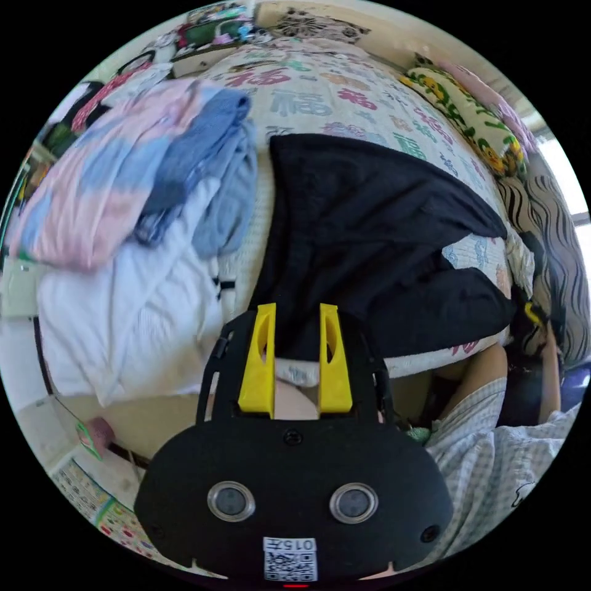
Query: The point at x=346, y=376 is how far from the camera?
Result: 7.1cm.
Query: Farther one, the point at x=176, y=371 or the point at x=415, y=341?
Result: The point at x=415, y=341.
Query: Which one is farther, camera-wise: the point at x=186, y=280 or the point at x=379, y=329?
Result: The point at x=379, y=329.
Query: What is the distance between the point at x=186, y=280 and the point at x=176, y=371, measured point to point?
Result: 8.3cm.
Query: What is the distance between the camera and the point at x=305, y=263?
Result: 20.7cm.
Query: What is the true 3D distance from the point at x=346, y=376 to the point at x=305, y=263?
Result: 15.9cm.
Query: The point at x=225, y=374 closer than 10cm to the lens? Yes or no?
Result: Yes.
